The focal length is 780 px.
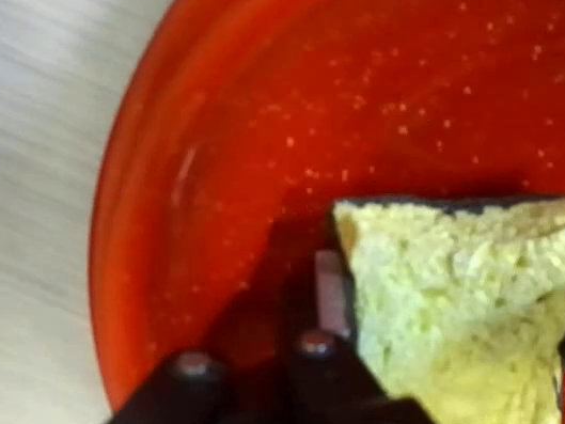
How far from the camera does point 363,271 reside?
6.02 inches

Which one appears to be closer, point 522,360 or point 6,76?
point 522,360

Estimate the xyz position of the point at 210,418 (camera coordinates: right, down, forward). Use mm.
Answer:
(-10, 29, 109)

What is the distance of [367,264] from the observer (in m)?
0.153

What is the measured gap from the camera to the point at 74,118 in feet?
0.611

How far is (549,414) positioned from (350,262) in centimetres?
5.2

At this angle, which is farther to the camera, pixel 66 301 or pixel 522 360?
pixel 66 301

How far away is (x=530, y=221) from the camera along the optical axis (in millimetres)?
154

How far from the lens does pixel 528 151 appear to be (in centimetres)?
16.9

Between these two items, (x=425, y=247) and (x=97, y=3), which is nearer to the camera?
(x=425, y=247)

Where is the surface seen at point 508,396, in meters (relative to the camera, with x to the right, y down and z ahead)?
(0.046, 0.037, 0.157)

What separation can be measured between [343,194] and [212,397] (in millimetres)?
72

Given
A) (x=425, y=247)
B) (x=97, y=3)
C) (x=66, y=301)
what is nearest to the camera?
(x=425, y=247)

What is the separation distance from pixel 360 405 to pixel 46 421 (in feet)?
0.496

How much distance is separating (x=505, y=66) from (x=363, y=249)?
0.048 meters

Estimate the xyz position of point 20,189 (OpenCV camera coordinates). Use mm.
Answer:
(-65, -6, 197)

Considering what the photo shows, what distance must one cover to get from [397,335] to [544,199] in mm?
41

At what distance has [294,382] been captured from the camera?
11.8 cm

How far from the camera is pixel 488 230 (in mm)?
153

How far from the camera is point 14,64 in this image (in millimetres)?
183

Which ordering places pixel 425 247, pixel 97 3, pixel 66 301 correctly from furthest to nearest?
1. pixel 66 301
2. pixel 97 3
3. pixel 425 247

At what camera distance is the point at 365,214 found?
0.154 m

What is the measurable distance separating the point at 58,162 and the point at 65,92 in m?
0.018
